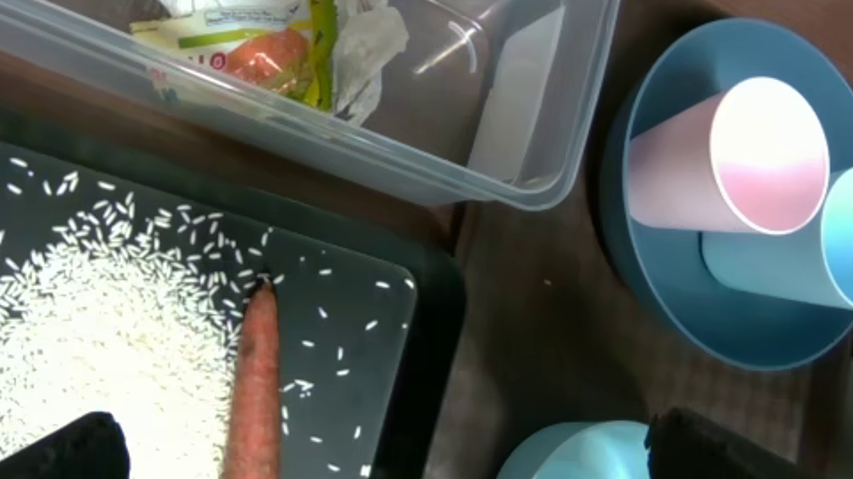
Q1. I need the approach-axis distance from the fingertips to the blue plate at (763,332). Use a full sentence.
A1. The axial distance from the jaws to the blue plate at (763,332) is 21.4 centimetres.

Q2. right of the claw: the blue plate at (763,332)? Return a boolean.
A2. True

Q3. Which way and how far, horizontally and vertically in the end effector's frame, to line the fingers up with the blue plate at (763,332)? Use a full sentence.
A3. The alignment correction needed for the blue plate at (763,332) in the gripper frame is 22.9 centimetres right and 13.1 centimetres down.

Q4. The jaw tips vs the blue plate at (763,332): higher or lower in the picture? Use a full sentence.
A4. In the picture, the jaw tips appear lower than the blue plate at (763,332).

